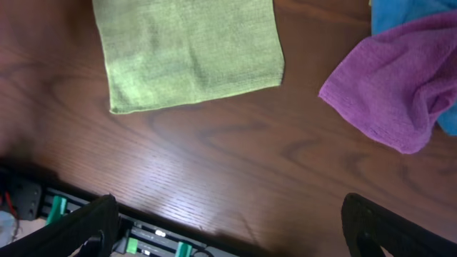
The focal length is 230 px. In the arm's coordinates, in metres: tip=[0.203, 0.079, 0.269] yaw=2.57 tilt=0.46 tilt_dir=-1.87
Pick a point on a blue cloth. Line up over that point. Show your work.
Blue cloth: at (393, 11)
Going straight down, the gripper lands at: (249, 151)
Offset right in the image ≈ 0.194 m
Offset up in the image ≈ 0.199 m
Image right, in the arm's axes = (cos(yaw), sin(yaw)) = (cos(2.57), sin(2.57)) = (-0.841, 0.541)
Image up, in the arm's axes = (-sin(yaw), cos(yaw)) = (-0.541, -0.841)
Move = offset right × image right + offset up × image up = 0.194 × (-0.841, 0.541) + 0.199 × (-0.541, -0.841) = (-0.271, -0.062) m
Goal = tip + move = (0.203, 0.079) + (-0.271, -0.062) = (-0.068, 0.017) m
Length of the move = √((-0.271)² + (-0.062)²) = 0.278 m
Lined up to begin with (within 0.02 m)? 0.278 ≥ 0.02, so no
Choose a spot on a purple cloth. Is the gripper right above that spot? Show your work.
Purple cloth: at (389, 88)
Going straight down, the gripper lands at: (249, 151)
Offset right in the image ≈ 0.181 m
Offset up in the image ≈ 0.090 m
Image right, in the arm's axes = (cos(yaw), sin(yaw)) = (cos(2.57), sin(2.57)) = (-0.841, 0.541)
Image up, in the arm's axes = (-sin(yaw), cos(yaw)) = (-0.541, -0.841)
Move = offset right × image right + offset up × image up = 0.181 × (-0.841, 0.541) + 0.090 × (-0.541, -0.841) = (-0.201, 0.022) m
Goal = tip + move = (0.203, 0.079) + (-0.201, 0.022) = (0.002, 0.101) m
Length of the move = √((-0.201)² + 0.022²) = 0.202 m
Lined up (within 0.02 m)? 0.202 ≥ 0.02, so no
